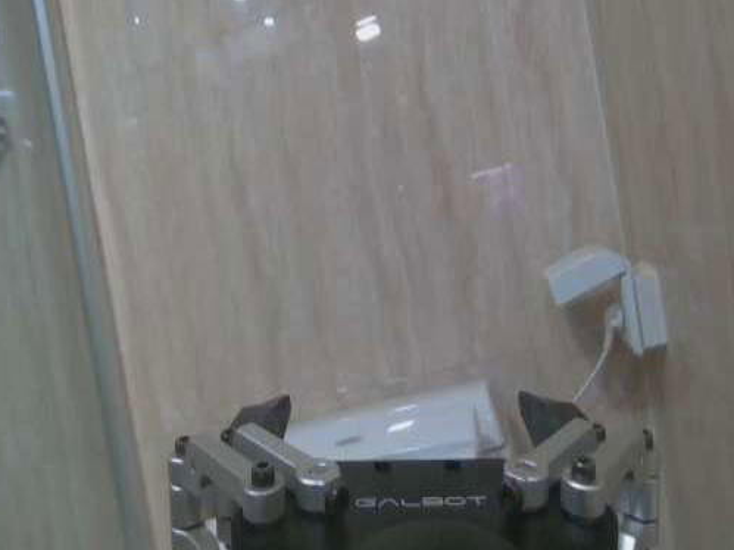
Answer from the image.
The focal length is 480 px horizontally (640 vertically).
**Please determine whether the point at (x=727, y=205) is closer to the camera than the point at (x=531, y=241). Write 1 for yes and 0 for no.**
1

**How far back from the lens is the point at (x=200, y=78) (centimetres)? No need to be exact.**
Around 105 cm.

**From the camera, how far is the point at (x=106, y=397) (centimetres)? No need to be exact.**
Around 110 cm.

